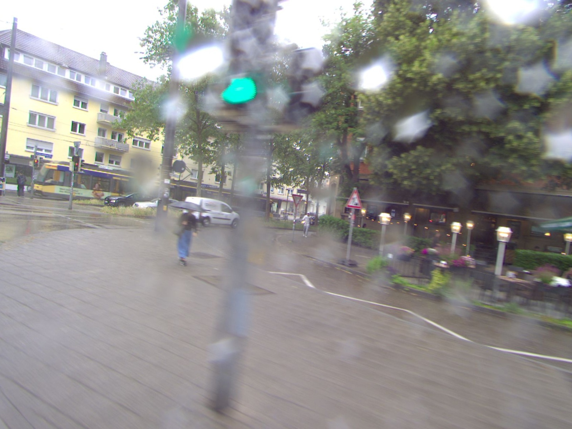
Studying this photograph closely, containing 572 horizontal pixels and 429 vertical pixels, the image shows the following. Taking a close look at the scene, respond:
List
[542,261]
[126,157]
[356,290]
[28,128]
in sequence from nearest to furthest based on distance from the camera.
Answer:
1. [356,290]
2. [542,261]
3. [28,128]
4. [126,157]

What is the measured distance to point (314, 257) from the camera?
613 inches

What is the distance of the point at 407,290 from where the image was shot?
1084 cm

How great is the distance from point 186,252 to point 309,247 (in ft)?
36.0

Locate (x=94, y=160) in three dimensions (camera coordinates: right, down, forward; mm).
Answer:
(-22658, -6122, 42495)

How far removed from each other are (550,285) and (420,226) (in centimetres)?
1430

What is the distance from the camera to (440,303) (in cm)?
989

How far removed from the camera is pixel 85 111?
136ft

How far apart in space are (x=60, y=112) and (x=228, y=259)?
3842cm

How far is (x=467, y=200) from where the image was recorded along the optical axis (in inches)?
670

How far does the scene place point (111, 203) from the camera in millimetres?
28092

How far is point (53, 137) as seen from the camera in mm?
39291

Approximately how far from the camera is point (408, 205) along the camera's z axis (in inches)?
792

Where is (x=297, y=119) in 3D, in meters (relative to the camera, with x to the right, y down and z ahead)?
(0.09, -0.66, 2.56)

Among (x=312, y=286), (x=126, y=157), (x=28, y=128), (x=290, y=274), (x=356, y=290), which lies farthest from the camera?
(x=126, y=157)

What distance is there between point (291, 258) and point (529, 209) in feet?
45.0

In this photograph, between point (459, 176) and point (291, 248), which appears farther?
point (291, 248)

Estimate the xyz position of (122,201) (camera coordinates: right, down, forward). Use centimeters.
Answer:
(-1299, -101, 2841)

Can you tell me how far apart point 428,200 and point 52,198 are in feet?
97.2

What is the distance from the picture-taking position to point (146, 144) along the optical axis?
161 feet

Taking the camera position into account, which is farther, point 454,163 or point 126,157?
point 126,157

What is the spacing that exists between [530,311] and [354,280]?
480cm
